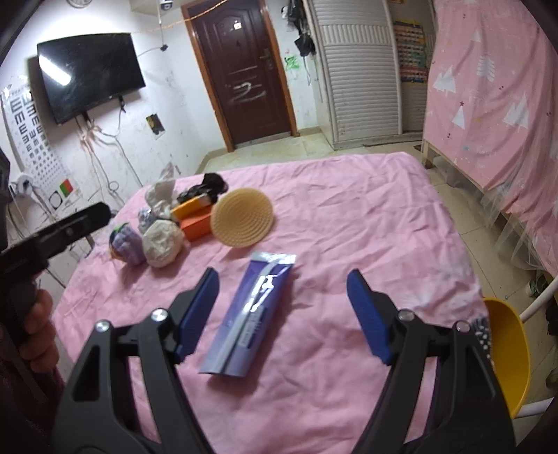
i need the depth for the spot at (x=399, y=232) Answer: About 18.7 cm
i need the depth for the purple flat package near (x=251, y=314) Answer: About 14.3 cm
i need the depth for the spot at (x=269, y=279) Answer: About 16.5 cm
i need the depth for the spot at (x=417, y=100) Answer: About 161.8 cm
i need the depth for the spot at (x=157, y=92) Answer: About 147.9 cm
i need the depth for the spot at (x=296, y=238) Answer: About 21.9 cm
